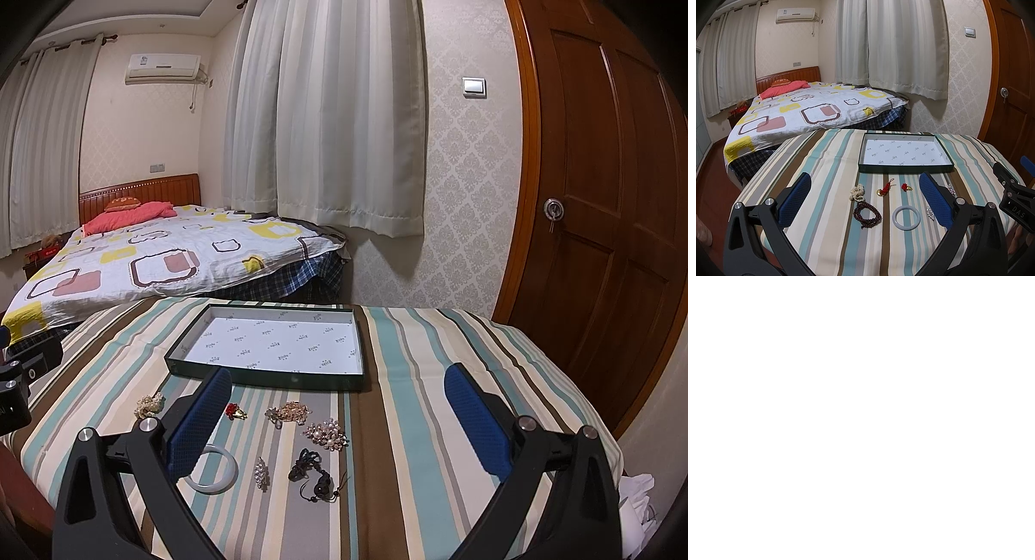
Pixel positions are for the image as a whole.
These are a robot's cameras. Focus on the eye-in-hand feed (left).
distance the tray at pixel (266,376) to the point at (227,475) (inches) = 6.4
3D dist the point at (440,81) to the point at (261,444) (inches) = 45.5
the point at (440,81) distance from viewpoint (inches) = 26.6
distance camera to the tray at pixel (266,376) (inches) = 14.5
the point at (402,425) distance from the point at (385,291) (inches) = 33.9
depth at the point at (261,444) (inches) = 11.2
